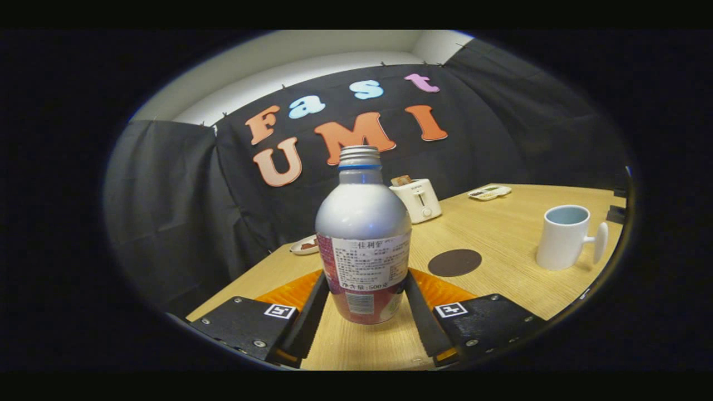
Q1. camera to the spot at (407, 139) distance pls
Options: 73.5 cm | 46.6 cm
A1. 73.5 cm

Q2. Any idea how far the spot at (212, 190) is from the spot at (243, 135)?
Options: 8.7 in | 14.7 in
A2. 14.7 in

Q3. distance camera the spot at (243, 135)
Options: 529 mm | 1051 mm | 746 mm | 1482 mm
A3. 746 mm

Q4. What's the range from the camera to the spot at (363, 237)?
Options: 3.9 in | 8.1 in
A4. 3.9 in

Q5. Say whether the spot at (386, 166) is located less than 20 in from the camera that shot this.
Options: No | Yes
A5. No

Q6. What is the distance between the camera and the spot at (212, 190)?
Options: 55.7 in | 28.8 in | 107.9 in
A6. 28.8 in

